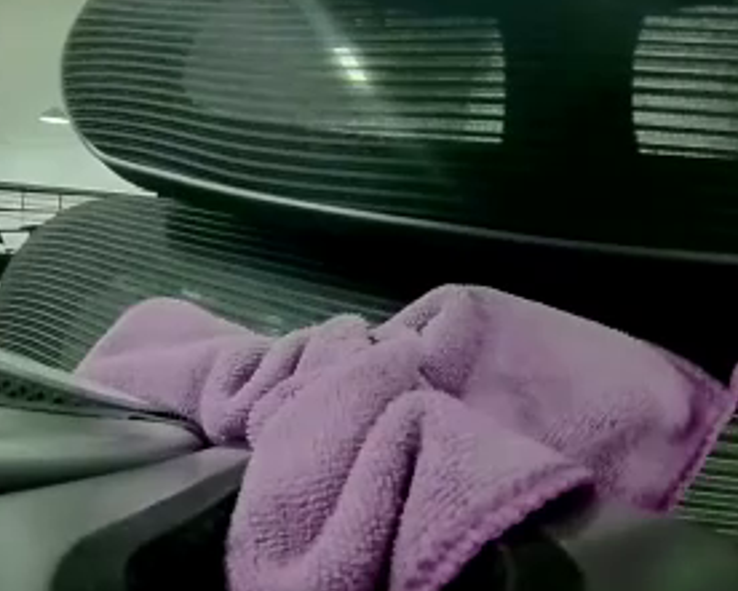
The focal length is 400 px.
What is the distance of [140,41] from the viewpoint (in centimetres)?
11.7

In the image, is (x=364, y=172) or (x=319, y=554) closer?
(x=319, y=554)

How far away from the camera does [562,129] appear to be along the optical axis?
90 millimetres

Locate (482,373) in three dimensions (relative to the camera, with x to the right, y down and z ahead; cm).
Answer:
(3.1, 2.1, 10.7)

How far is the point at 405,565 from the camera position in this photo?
0.225ft

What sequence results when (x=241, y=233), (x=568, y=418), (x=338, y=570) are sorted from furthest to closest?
(x=241, y=233) → (x=568, y=418) → (x=338, y=570)

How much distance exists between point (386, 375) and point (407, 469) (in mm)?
22

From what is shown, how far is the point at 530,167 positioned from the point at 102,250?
0.607 feet

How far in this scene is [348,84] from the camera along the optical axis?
108 millimetres

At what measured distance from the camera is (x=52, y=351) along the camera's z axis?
0.546ft

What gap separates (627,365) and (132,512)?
0.402 feet

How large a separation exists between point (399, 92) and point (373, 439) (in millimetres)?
89

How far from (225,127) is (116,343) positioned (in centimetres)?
8.3

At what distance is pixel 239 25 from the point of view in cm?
11.6

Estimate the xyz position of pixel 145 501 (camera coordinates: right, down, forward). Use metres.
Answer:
(-0.042, 0.041, 0.068)

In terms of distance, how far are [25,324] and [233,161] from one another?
164mm

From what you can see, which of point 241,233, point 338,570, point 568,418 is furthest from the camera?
point 241,233

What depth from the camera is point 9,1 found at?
239.3 cm

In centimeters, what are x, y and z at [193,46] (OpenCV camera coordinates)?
(-6.1, -8.7, 11.8)

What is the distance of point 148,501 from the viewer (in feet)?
0.224

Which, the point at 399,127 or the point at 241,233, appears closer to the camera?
the point at 399,127

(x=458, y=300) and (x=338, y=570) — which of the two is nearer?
(x=338, y=570)

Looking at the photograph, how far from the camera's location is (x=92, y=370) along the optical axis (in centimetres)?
12.1
